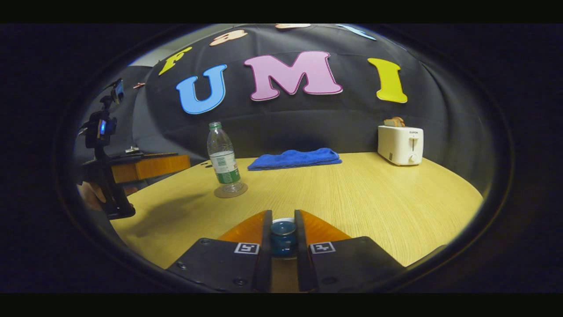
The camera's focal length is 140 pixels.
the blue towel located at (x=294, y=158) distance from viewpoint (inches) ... 21.6
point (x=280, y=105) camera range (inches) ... 21.3
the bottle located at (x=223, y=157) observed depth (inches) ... 12.9
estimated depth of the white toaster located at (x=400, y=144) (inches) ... 13.3
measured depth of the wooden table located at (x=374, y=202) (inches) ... 9.2
